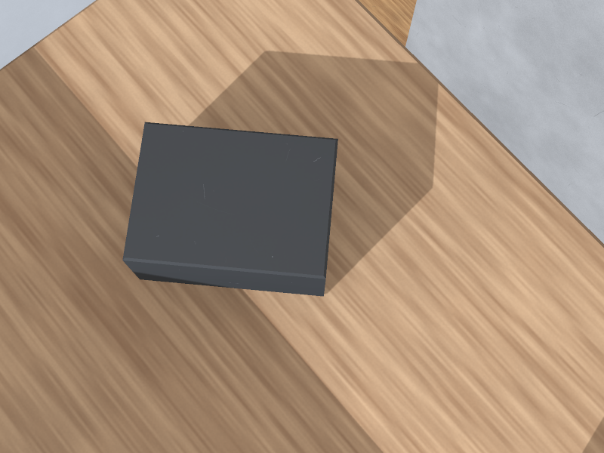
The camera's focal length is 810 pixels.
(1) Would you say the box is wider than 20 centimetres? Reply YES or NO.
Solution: NO
